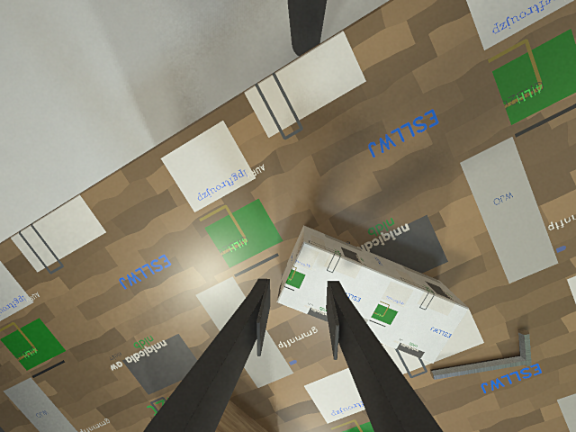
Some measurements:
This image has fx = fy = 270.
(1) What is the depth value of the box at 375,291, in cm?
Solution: 17.8 cm
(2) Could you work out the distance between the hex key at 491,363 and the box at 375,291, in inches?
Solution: 5.7 in
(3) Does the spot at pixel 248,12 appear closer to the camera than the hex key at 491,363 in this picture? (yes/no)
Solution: no
